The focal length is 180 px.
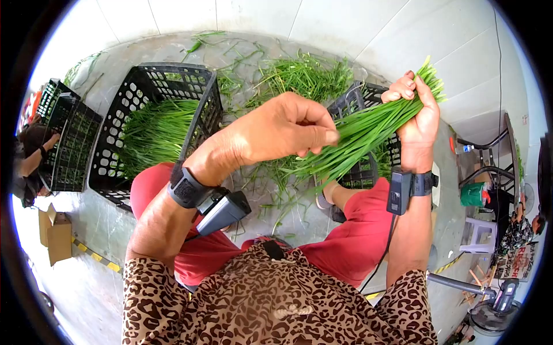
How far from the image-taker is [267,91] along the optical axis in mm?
682

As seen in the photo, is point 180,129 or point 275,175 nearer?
point 180,129

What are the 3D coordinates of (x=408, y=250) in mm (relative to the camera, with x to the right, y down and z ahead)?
(208, 121, 222)

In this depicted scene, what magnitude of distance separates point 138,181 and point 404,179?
15.41 inches

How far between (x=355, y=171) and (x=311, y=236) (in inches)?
12.12

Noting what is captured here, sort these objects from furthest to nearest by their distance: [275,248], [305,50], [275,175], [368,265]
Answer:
1. [305,50]
2. [275,175]
3. [275,248]
4. [368,265]

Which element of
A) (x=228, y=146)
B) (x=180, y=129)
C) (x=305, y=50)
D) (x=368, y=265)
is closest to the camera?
(x=228, y=146)

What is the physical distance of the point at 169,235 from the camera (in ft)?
0.571

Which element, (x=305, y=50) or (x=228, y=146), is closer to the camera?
(x=228, y=146)

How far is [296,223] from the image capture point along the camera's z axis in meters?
0.672

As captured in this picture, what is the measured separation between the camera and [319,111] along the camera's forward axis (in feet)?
0.566

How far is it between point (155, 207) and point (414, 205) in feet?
1.159

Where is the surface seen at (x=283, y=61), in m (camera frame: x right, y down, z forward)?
(0.005, -0.554, 0.714)

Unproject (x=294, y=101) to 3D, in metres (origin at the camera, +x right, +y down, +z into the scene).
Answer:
(0.011, -0.074, 0.161)

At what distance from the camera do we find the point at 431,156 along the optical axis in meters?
0.197

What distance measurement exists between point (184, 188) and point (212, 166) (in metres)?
0.037

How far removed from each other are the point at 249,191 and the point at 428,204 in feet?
1.833

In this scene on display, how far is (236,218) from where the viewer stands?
182mm

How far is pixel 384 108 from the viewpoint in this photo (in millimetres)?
200

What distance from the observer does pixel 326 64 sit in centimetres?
77.4

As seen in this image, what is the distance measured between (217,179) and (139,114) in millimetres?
583

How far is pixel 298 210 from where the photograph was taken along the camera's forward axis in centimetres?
67.9
